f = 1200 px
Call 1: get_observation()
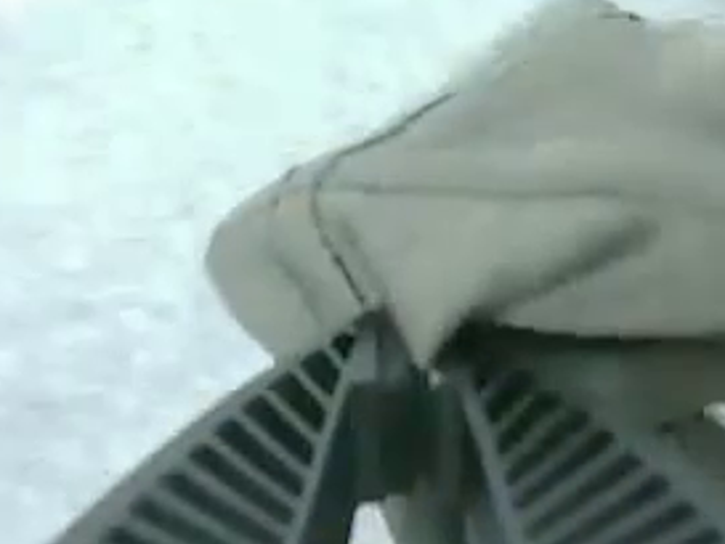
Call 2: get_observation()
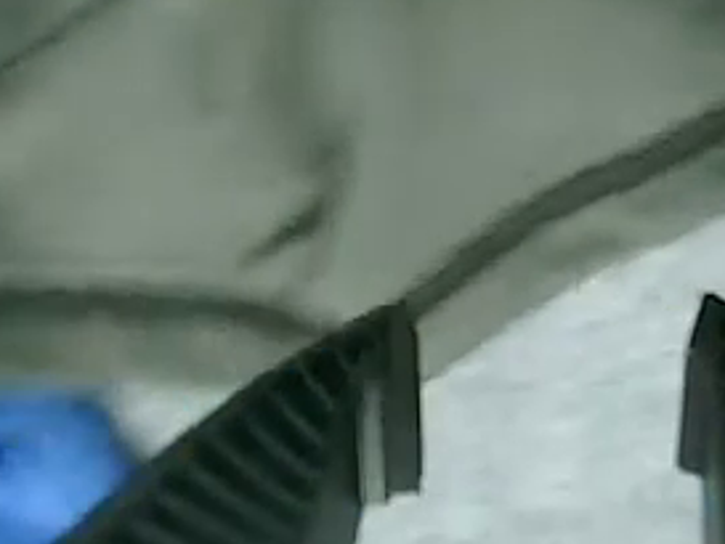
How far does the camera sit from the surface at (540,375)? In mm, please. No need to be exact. 220 mm
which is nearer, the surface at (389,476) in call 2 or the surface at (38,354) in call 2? The surface at (389,476) in call 2
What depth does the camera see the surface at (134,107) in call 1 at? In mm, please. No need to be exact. 526 mm
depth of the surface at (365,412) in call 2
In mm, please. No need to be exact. 124 mm
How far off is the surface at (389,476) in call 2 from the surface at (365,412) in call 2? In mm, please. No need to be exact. 9 mm
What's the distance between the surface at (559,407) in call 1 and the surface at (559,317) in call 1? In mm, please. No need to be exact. 20 mm
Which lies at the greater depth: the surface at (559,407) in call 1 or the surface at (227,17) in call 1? The surface at (227,17) in call 1
